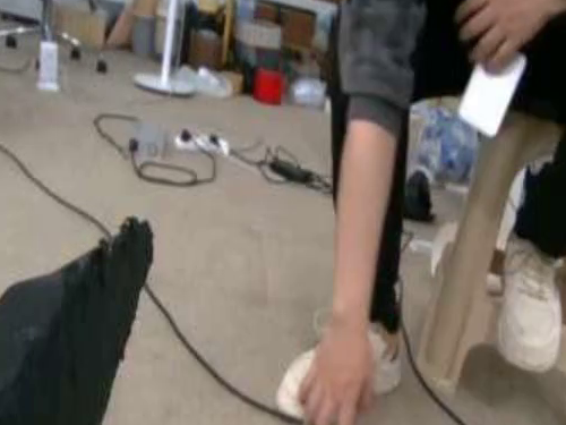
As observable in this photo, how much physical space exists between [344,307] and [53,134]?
1.54m

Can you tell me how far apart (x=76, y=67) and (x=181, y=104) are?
0.70 m

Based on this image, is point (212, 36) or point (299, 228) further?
point (212, 36)

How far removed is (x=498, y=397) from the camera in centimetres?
103.9

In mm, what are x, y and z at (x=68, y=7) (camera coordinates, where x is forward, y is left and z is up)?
(3786, 1394, 1007)

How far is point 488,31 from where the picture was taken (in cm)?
80.9

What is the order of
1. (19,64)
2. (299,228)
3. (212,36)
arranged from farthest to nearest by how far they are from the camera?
(212,36) > (19,64) > (299,228)

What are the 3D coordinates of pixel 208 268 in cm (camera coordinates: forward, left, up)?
(131.8, 17.1, -9.8)

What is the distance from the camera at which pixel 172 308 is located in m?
1.13

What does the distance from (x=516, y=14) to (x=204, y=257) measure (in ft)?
2.77

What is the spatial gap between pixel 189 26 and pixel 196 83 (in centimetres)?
55.7

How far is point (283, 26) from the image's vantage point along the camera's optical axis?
4390 mm

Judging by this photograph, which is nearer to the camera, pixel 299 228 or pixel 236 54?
pixel 299 228

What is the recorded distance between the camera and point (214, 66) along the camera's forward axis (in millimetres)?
3662

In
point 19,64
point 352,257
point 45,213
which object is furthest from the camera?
point 19,64

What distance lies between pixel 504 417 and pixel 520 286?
21.1 centimetres

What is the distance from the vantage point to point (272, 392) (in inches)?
36.94

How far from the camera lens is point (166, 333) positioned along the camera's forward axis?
1.04 meters

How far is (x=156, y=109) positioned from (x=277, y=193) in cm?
102.7

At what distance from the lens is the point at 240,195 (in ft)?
6.03

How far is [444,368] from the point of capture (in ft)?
3.40

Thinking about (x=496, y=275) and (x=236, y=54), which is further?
(x=236, y=54)

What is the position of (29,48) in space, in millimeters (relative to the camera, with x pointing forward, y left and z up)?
(3364, 1458, 713)
